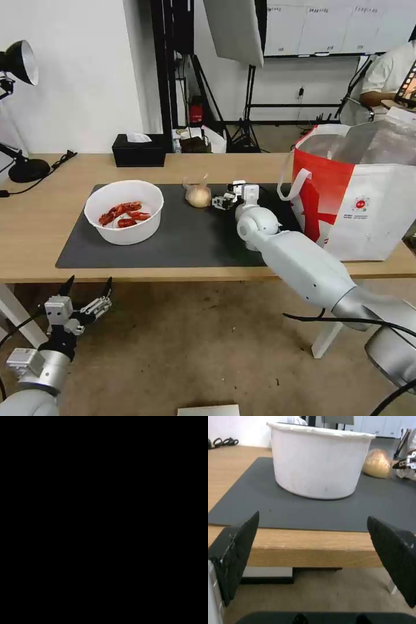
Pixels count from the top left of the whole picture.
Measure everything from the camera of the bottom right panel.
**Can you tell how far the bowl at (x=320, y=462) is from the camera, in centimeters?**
23.2 cm

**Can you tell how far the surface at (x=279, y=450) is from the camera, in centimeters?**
25.0 cm

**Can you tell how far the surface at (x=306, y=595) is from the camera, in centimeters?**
104.0 cm

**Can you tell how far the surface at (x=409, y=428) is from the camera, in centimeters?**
290.9 cm

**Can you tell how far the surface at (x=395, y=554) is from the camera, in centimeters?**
9.7 cm

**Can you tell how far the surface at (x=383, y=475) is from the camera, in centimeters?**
44.3 cm

